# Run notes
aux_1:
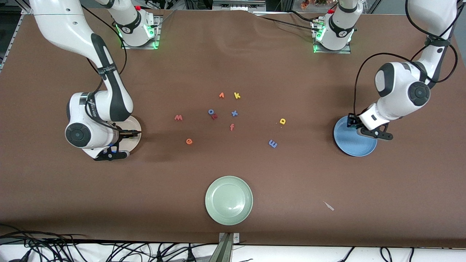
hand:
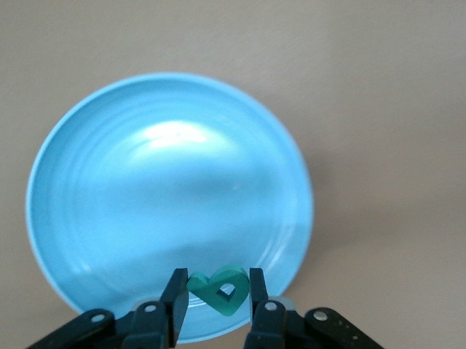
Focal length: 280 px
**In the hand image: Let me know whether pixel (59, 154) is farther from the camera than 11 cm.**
yes

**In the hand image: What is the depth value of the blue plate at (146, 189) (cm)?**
21.4

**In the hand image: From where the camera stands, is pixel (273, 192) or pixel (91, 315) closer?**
pixel (91, 315)

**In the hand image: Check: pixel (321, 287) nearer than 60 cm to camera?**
yes

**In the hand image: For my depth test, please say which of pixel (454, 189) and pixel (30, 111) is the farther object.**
pixel (454, 189)

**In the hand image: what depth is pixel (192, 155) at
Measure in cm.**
21.4

